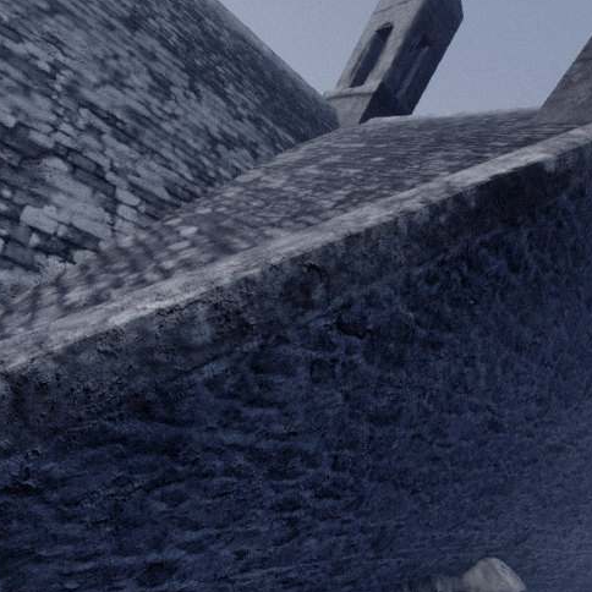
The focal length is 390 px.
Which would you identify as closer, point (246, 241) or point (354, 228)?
point (354, 228)

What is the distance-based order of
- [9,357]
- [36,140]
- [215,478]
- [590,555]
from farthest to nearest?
[590,555] > [36,140] > [215,478] > [9,357]

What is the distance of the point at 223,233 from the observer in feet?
10.8

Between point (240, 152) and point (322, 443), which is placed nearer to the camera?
point (322, 443)

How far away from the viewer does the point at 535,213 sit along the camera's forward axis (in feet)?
9.73

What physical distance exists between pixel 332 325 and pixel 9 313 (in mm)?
2175

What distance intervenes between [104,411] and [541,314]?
3.63 meters

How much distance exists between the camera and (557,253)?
3.39m

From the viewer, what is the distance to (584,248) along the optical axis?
11.9ft

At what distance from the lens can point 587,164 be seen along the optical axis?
10.5 ft

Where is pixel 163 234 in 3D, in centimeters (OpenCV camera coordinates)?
(-124, -56, 358)

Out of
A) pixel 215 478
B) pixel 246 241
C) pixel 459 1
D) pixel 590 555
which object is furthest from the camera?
pixel 459 1

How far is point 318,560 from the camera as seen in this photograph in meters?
3.08

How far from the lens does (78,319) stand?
5.50 feet

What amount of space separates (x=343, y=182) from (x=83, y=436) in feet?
10.9

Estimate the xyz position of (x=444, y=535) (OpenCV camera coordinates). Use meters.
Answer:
(1.69, 2.76, 4.48)

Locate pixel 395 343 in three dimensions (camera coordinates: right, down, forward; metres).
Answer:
(0.63, 0.32, 2.59)

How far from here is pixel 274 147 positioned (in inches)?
257

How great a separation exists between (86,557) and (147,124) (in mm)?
4408

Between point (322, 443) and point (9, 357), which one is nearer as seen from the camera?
point (9, 357)

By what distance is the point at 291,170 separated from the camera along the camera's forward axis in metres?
5.14

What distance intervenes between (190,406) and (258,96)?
6417 mm

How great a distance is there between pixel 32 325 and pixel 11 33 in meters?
3.32
